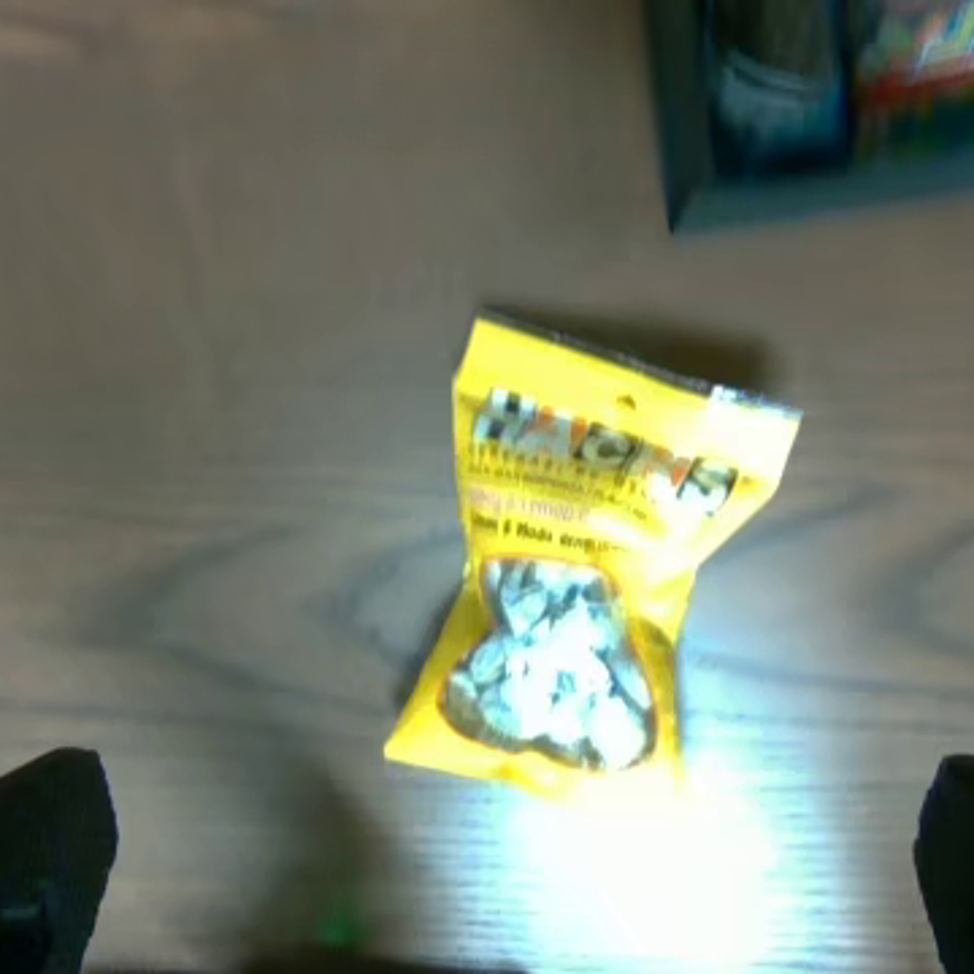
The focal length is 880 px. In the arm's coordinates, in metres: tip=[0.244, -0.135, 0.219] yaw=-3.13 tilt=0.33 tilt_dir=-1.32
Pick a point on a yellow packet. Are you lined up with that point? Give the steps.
Yellow packet: at (623, 458)
Going straight down, the gripper lands at: (551, 518)
Gap right in the picture: about 0.023 m
Gap up in the picture: about 0.018 m
Picture right, in the arm's axes = (cos(yaw), sin(yaw)) = (cos(-3.13), sin(-3.13)) = (-1.000, -0.012)
Picture up, in the arm's axes = (-sin(yaw), cos(yaw)) = (0.012, -1.000)
Move = gap right * picture right + gap up * picture up = 0.023 * (-1.000, -0.012) + 0.018 * (0.012, -1.000) = (-0.023, -0.018) m
Target = tip + move = (0.244, -0.135) + (-0.023, -0.018) = (0.221, -0.153) m
Distance to move = sqrt((-0.023)^2 + (-0.018)^2) = 0.029 m
Lined up (within 0.02 m)? 0.029 >= 0.02, so no
